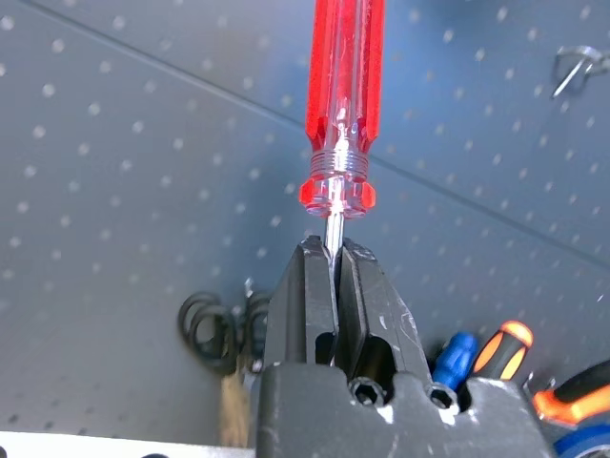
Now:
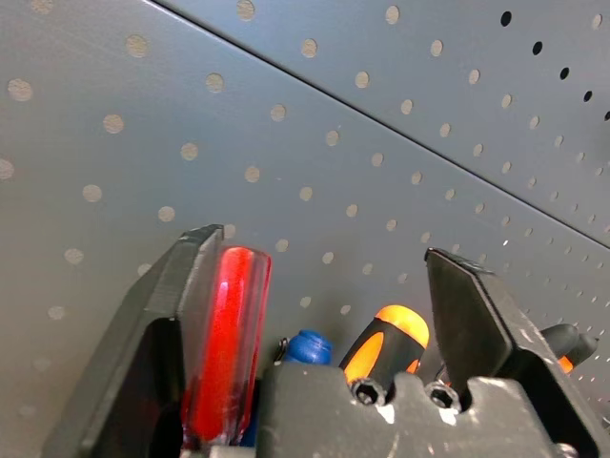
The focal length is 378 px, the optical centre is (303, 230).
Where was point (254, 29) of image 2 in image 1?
[473, 170]
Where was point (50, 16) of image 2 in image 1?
[390, 172]
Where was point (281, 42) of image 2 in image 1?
[485, 175]
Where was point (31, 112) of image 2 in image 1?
[373, 209]
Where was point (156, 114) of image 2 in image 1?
[422, 209]
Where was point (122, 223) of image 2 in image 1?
[395, 260]
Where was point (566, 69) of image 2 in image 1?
out of view
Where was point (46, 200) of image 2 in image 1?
[367, 248]
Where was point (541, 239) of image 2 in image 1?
out of view
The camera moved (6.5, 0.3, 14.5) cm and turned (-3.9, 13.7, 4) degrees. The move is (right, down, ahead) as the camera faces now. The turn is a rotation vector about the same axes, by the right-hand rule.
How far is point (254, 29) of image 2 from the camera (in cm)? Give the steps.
Match in image 1: (473, 170)
Lens distortion: small
With the camera's turn undone = (473, 170) rotated by (3.9, -13.7, -4) degrees = (370, 140)
Disparity in x = 370 - 254 = 116 px
Pixels from centre = 370 - 303 = 67 px
Depth = (focal length · move right - pixels from centre · move ahead) / disparity = (378 · 6.5 - 67 · 14.5) / 116 = (2457 - 971.5) / 116 = 1485.5 / 116 = 12.8 cm
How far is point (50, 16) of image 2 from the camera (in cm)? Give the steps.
Match in image 1: (390, 172)
Lens distortion: small
With the camera's turn undone = (390, 172) rotated by (3.9, -13.7, -4) degrees = (294, 144)
Disparity in x = 294 - 50 = 244 px
Pixels from centre = 294 - 303 = -9 px
Depth = (focal length · move right - pixels from centre · move ahead) / disparity = (378 · 6.5 - (-9) · 14.5) / 244 = (2457 - (-130.5)) / 244 = 2587.5 / 244 = 10.6 cm
